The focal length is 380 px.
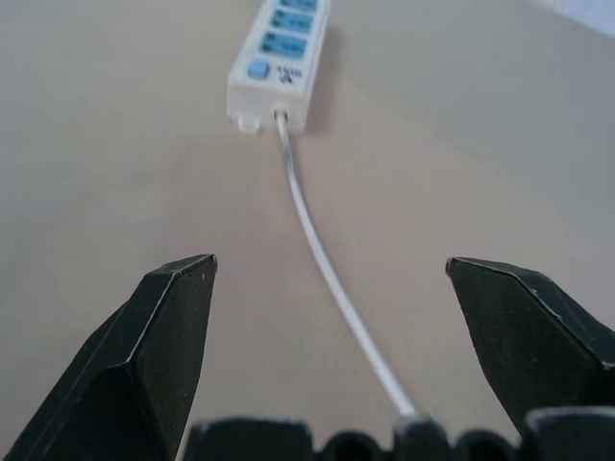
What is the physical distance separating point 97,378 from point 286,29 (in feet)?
1.031

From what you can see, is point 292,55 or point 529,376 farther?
point 292,55

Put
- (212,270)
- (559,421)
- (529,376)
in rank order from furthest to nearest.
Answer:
(212,270) → (529,376) → (559,421)

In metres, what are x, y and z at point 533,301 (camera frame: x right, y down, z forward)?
(0.044, 0.013, 0.071)

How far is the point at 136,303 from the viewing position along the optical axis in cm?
7.0

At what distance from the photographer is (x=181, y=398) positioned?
73 millimetres

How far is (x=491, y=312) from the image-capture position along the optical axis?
0.273 feet

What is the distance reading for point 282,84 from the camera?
0.871 ft

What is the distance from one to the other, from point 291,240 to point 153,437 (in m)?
0.169

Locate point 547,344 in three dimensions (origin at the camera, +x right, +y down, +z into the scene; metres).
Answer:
(0.043, 0.020, 0.067)

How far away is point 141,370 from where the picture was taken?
60mm

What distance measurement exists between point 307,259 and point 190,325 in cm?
14.3

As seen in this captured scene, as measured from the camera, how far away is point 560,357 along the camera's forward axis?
64 mm

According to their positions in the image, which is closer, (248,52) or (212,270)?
(212,270)

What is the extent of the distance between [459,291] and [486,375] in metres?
0.022

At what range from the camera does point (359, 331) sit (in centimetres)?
19.4

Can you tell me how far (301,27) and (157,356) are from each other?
31.6cm

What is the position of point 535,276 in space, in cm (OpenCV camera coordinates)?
(4.8, 1.0, 7.8)

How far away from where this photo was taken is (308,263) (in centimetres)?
22.1

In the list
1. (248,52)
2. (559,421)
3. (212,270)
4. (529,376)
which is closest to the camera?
(559,421)

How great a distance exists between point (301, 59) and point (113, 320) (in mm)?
267

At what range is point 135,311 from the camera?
0.224ft
